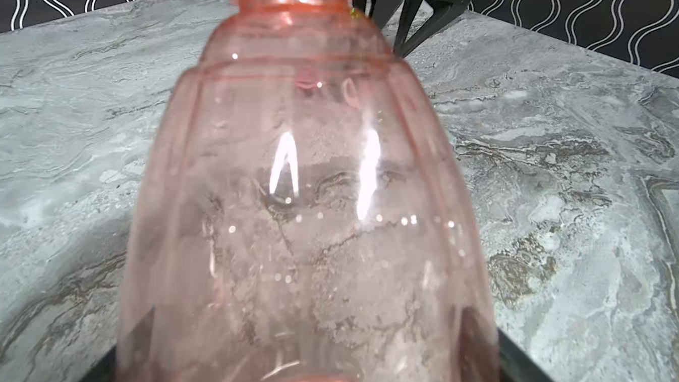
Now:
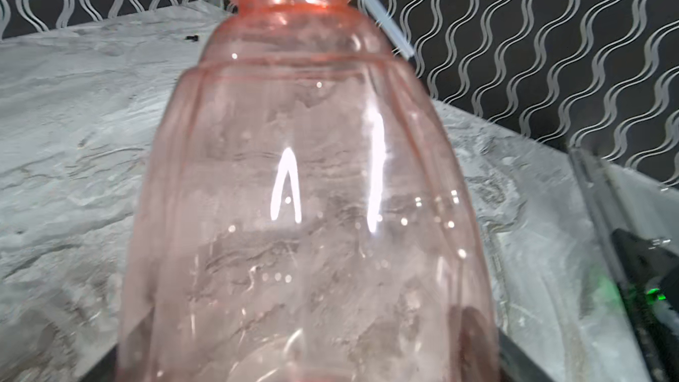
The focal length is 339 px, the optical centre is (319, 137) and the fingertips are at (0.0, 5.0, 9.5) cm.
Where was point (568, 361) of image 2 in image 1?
out of view
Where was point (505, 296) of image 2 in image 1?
[672, 257]
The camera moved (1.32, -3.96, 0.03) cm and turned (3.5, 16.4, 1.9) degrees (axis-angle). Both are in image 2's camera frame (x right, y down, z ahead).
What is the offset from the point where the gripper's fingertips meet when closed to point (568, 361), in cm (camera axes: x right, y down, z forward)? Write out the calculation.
In image 1: out of view, so can't triangulate
Depth ≈ 25.2 cm
Right of the camera ≈ 18.6 cm
Down from the camera ≈ 15.6 cm
From the fingertips = (right, down, depth) - fingertips = (18.6, 15.6, 25.2) - (0.0, 5.0, 9.5) = (18.6, 10.6, 15.7) cm
Between the fingers? no
